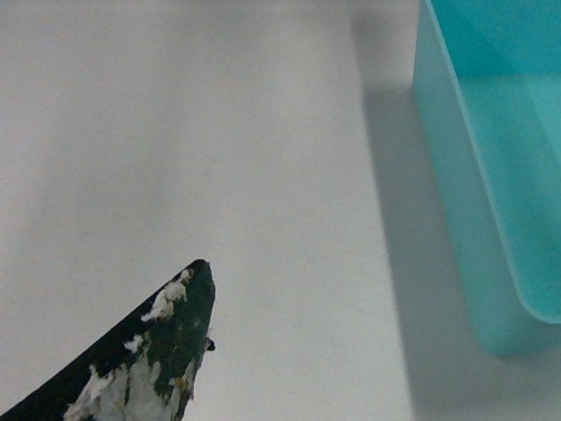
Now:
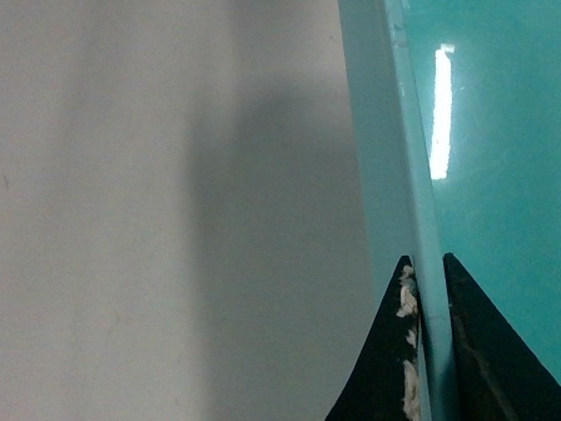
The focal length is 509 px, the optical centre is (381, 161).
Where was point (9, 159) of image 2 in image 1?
[201, 163]
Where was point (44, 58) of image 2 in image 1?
[207, 93]
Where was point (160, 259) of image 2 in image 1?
[327, 222]
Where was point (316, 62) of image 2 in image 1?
[404, 82]
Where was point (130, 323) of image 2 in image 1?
[317, 265]
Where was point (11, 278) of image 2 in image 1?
[225, 241]
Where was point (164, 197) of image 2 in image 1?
[319, 180]
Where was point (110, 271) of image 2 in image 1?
[294, 231]
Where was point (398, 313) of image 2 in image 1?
on the gripper
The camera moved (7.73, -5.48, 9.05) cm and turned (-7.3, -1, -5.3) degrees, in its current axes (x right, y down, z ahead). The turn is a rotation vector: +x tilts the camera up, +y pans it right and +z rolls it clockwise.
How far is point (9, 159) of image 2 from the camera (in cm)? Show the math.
In image 1: (201, 163)
Lens distortion: small
Without the rotation = (201, 163) rotated by (7.3, 1, 5.3) degrees = (213, 82)
Parallax in x = 213 - 9 = 204 px
Pixels from centre = 213 - 381 = -168 px
Depth = (focal length * move right - pixels from centre * move ahead) / parallax = (509 * 7.73 - (-168) * 9.05) / 204 = (3934.57 - (-1520.4)) / 204 = 5454.97 / 204 = 26.7 cm
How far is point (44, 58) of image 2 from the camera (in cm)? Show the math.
In image 1: (207, 93)
Lens distortion: small
Without the rotation = (207, 93) rotated by (7.3, 1, 5.3) degrees = (222, 10)
Parallax in x = 222 - 44 = 178 px
Pixels from centre = 222 - 381 = -159 px
Depth = (focal length * move right - pixels from centre * move ahead) / parallax = (509 * 7.73 - (-159) * 9.05) / 178 = (3934.57 - (-1438.95)) / 178 = 5373.52 / 178 = 30.2 cm
